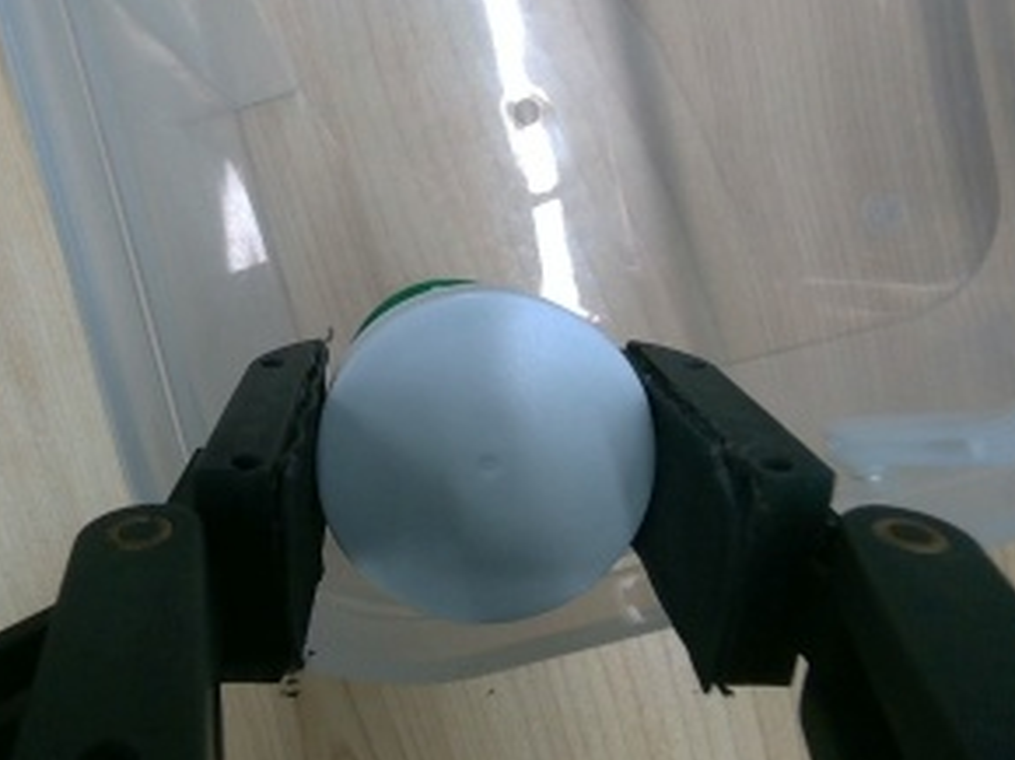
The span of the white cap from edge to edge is 37 millimetres.
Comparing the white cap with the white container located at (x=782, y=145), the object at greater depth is the white container.
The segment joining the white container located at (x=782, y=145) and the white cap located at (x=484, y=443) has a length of 145 millimetres.
